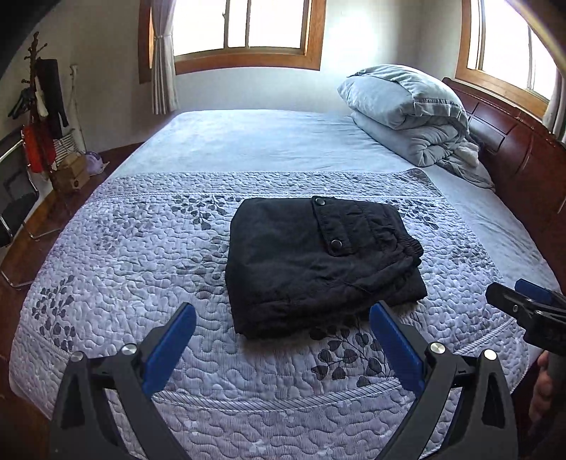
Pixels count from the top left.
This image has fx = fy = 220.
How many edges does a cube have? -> A cube has 12 edges.
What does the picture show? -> It shows a bedroom with windows and a large bed, where a dark piece of clothing is laid out on the bedspread in front of robotic grippers.
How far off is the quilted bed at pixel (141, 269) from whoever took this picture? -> 35.5 cm from the camera.
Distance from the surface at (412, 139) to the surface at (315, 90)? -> I get 127.4 cm.
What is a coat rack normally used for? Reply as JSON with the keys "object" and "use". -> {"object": "coat rack", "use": "hanging up coats, hats and other clothing"}
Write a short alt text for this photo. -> A folded black garment lies on a patterned quilt in a bedroom, with black and blue gripper fingers in the foreground.
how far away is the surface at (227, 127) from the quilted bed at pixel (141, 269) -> The distance is about 94.9 cm.
